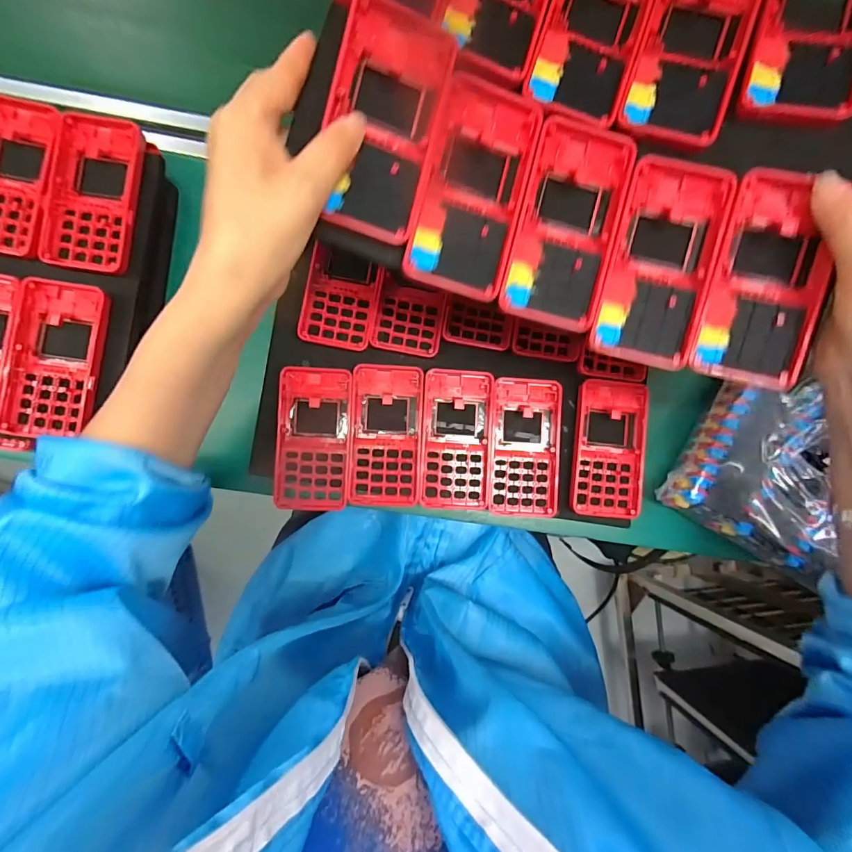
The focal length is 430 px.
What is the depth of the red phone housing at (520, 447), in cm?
38.6
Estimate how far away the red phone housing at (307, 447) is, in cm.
37.5
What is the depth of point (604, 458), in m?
0.385
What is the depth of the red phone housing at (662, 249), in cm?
27.0
